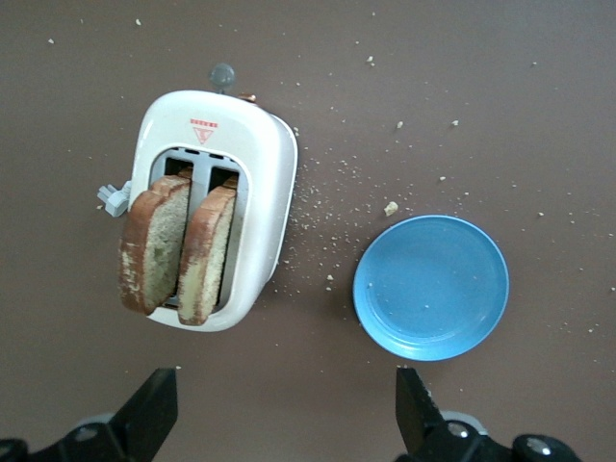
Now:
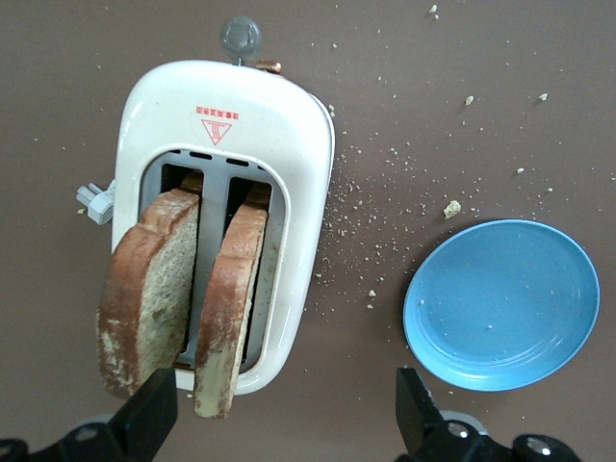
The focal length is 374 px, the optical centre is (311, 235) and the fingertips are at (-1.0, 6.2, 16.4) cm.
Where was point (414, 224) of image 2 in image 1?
[362, 220]
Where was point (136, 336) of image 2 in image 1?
[143, 255]
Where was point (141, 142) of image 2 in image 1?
[152, 142]
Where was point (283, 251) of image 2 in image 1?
[246, 218]
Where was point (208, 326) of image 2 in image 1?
[188, 246]
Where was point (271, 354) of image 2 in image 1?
[238, 297]
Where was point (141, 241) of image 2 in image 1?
[150, 197]
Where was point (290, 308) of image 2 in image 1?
[252, 261]
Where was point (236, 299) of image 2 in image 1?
[207, 231]
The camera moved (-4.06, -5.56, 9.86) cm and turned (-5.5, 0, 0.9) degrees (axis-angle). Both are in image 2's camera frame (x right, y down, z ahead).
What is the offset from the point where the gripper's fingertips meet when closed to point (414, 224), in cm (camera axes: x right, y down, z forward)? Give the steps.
Same point in image 1: (362, 220)
Lens distortion: small
With the camera's turn undone = (362, 220) rotated by (5.5, 0, -0.9) degrees = (362, 183)
Shift in x = 362 − 414 = -52 px
Pixels from centre = 362 − 311 = 51 px
Depth = (focal length × move right − pixels from centre × move ahead) ÷ shift = (374 × (-4.06) − 51 × 9.86) ÷ (-52) = (-1518.44 − 502.86) ÷ (-52) = -2021.3 ÷ (-52) = 38.9 cm
Right of the camera = (x − centre x) × depth ÷ focal length = (414 − 311) × 38.9 ÷ 374 = 10.7 cm
Down from the camera = (y − centre y) × depth ÷ focal length = (224 − 235) × 38.9 ÷ 374 = -1.1 cm
Offset = (right, down, depth) − fingertips = (10.7, -1.1, 38.9) − (-1.0, 6.2, 16.4) = (11.7, -7.3, 22.5) cm
Between the fingers? no
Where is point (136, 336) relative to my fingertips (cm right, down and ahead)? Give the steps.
Same point in image 1: (143, 255)
Lens distortion: small
With the camera's turn undone = (143, 255) rotated by (5.5, 0, -0.9) degrees = (143, 222)
Shift in y = 222 − 336 = -114 px
Pixels from centre = 222 − 235 = -13 px
Depth = (focal length × move down − pixels from centre × move ahead) ÷ shift = (374 × (-5.56) − (-13) × 9.86) ÷ (-114) = (-2079.44 − (-128.18)) ÷ (-114) = -1951.26 ÷ (-114) = 17.1 cm
Right of the camera = (x − centre x) × depth ÷ focal length = (136 − 311) × 17.1 ÷ 374 = -8.0 cm
Down from the camera = (y − centre y) × depth ÷ focal length = (336 − 235) × 17.1 ÷ 374 = 4.6 cm
Offset = (right, down, depth) − fingertips = (-8.0, 4.6, 17.1) − (-1.0, 6.2, 16.4) = (-7.0, -1.6, 0.7) cm
Between the fingers? no
